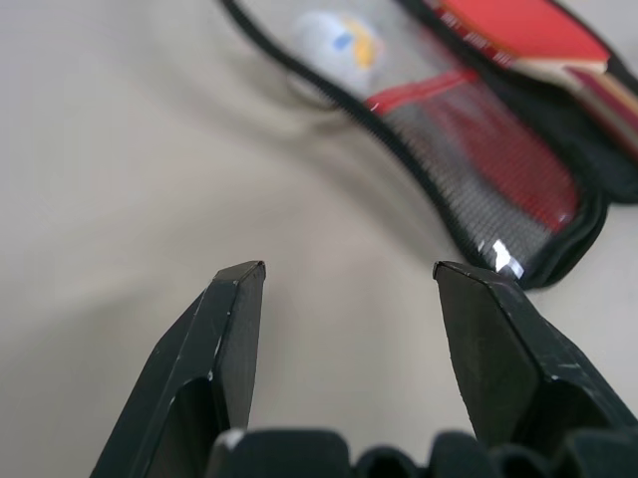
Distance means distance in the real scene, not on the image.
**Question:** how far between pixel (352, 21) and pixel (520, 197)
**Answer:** approx. 12.7 cm

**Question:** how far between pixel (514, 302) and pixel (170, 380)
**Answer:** approx. 6.1 cm

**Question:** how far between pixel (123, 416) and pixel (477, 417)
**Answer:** approx. 6.4 cm

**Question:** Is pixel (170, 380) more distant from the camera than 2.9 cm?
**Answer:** yep

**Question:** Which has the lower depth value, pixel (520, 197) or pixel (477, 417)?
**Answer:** pixel (477, 417)

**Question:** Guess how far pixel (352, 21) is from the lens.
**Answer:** approx. 20.5 cm

